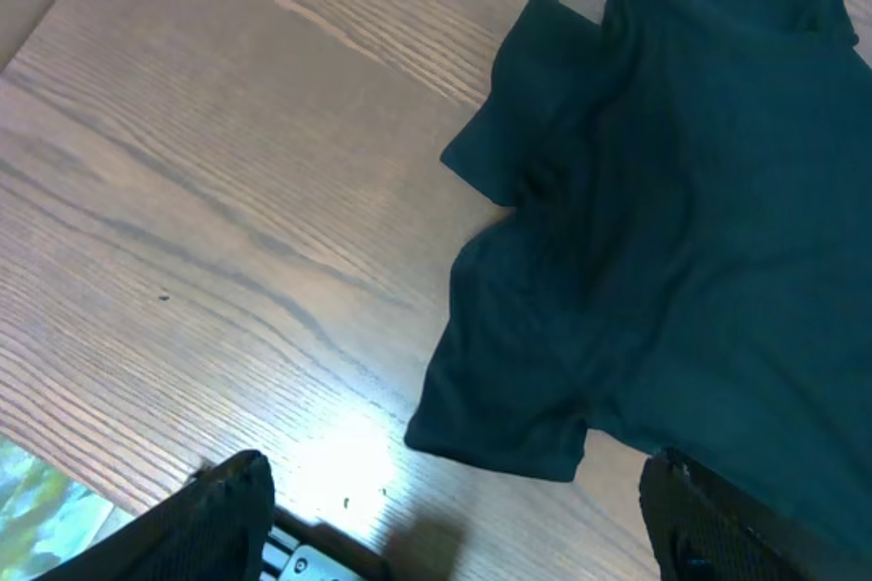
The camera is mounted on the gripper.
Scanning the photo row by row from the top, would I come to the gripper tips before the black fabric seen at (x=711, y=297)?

no

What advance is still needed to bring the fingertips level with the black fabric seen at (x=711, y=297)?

346 mm

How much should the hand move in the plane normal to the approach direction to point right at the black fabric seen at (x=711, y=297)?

right: 226 mm, then down: 139 mm

